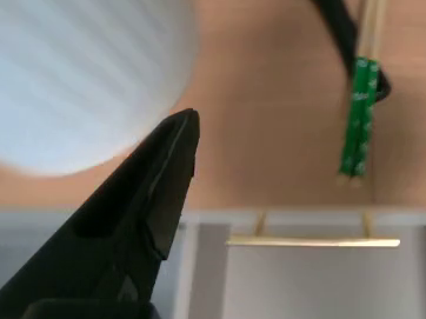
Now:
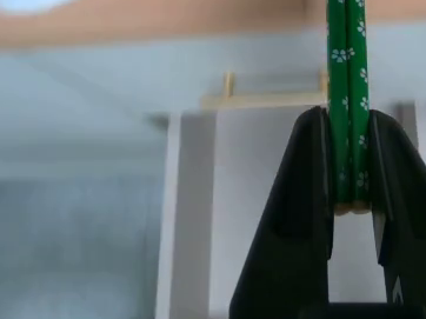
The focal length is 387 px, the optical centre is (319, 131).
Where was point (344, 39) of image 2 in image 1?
moved
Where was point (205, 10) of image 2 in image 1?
[260, 205]
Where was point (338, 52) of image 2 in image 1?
moved
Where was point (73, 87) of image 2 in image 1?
hidden
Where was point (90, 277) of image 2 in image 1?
out of view
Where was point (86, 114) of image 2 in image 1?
hidden
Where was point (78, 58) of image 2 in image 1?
hidden
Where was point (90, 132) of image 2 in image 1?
hidden
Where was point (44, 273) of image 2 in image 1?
out of view
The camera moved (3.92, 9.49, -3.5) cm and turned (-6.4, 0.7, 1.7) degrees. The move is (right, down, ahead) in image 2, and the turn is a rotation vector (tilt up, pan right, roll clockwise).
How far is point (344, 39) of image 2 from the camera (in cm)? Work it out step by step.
Same point in image 1: it moved, so can't triangulate
Depth ≈ 13.5 cm
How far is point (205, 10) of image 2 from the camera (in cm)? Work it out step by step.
Same point in image 1: (260, 205)
Lens distortion: small
With the camera's turn undone = (260, 205) rotated by (6.4, -0.7, -1.7) degrees = (258, 163)
Parallax in y = 163 − 10 = 153 px
Pixels from centre = 163 − 131 = 32 px
Depth = (focal length × move down − pixels from centre × move ahead) ÷ parallax = (387 × 9.49 − 32 × (-3.5)) ÷ 153 = (3672.63 − (-112)) ÷ 153 = 3784.63 ÷ 153 = 24.7 cm
